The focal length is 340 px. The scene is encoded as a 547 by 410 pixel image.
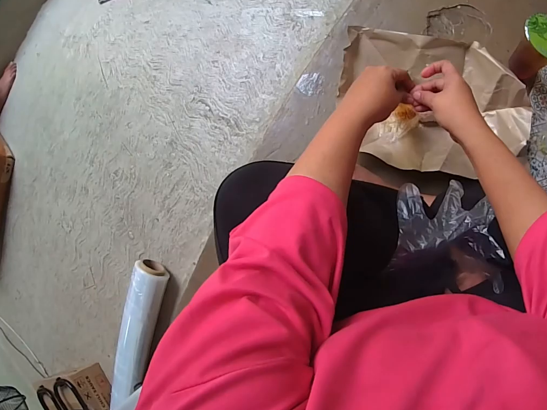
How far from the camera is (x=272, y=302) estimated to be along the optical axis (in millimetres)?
267

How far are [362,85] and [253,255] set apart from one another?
230 millimetres

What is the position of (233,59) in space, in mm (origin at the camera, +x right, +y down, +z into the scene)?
(-98, -307, 671)

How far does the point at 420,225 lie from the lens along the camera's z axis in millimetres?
425

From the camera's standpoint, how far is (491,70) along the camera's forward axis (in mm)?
443

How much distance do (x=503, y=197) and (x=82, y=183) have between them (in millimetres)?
897

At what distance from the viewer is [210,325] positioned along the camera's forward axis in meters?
0.24

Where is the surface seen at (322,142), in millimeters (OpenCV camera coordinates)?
(52, -67, 353)

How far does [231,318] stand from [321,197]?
14.9 centimetres

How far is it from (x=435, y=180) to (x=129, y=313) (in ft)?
2.15

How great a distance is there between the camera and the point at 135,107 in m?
0.73

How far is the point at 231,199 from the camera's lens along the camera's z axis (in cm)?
41.6

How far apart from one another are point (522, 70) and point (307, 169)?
48.7 cm

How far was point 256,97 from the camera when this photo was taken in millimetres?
656

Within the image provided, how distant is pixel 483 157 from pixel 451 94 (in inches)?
3.49

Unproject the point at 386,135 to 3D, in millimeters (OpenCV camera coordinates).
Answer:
(194, -120, 546)

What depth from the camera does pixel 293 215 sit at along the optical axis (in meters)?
0.32

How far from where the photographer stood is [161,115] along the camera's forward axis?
0.71 meters
